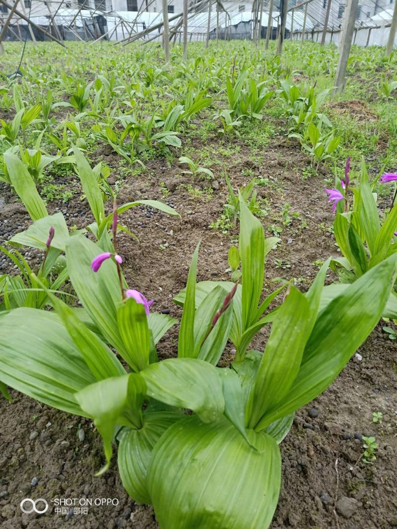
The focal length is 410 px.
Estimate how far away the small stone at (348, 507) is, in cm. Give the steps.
Opposite edges: (347, 496), (347, 518)
Physical span: about 2.3 cm
Apparent span = 518 - 496 = 22 px
Depth = focal length * physical span / apparent span = 410 * 2.3 / 22 = 42.9 cm
